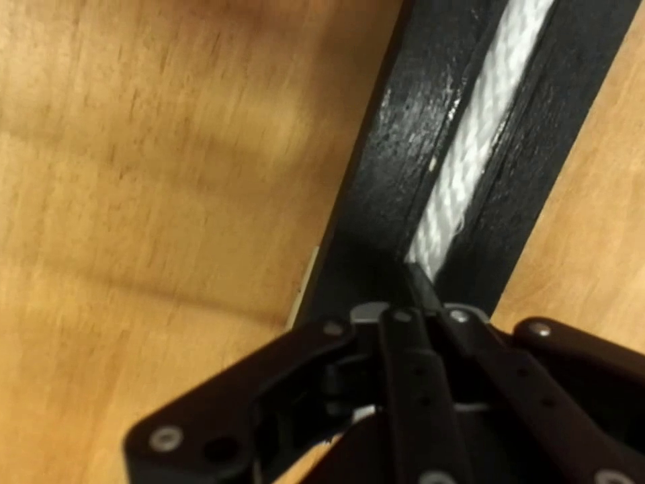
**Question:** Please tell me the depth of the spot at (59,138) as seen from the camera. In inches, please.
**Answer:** Close to 7.5in.

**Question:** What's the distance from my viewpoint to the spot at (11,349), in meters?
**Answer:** Roughly 0.216m.

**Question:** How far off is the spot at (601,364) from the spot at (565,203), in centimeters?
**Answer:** Straight line: 14.4cm.

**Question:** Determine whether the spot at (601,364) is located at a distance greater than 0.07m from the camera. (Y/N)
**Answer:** Y

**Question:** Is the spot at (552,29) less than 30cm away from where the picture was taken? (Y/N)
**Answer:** Y

